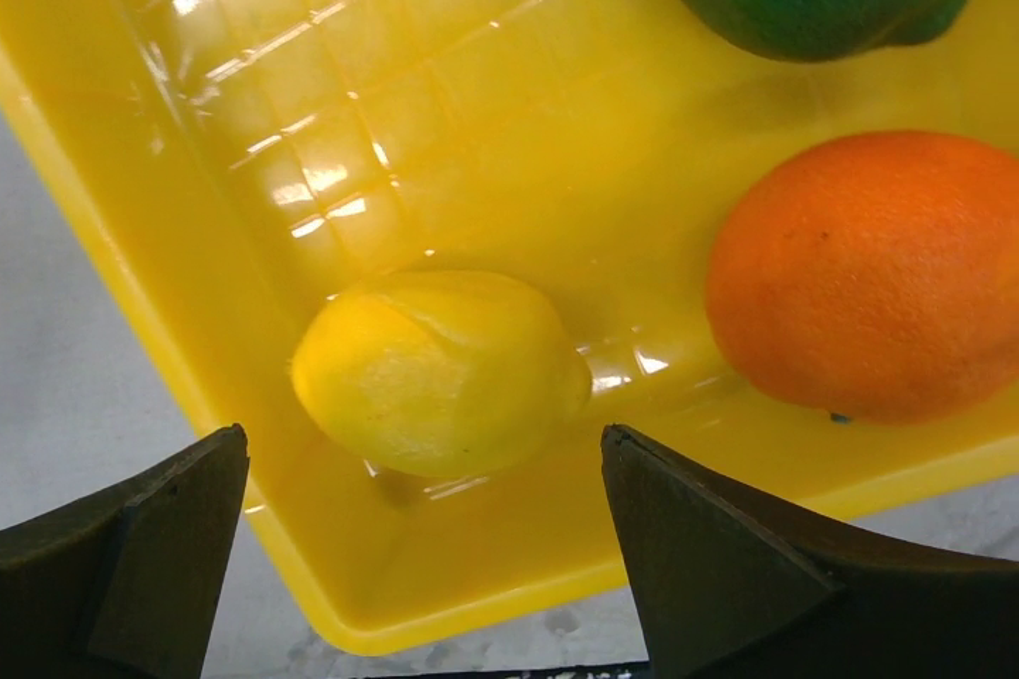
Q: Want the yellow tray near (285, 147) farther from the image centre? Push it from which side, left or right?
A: right
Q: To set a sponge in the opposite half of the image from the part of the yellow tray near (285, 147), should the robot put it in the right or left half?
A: right
